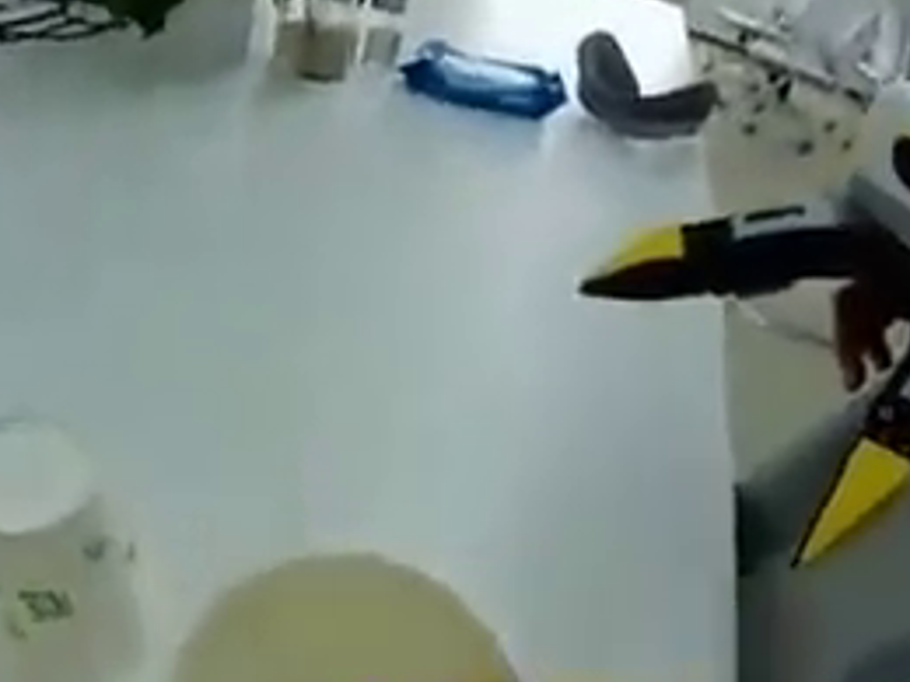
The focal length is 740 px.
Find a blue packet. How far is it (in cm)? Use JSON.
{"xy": [495, 85], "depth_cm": 75.7}
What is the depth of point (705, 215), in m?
0.675
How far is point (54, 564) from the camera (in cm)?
18.8
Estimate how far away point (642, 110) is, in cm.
77.1
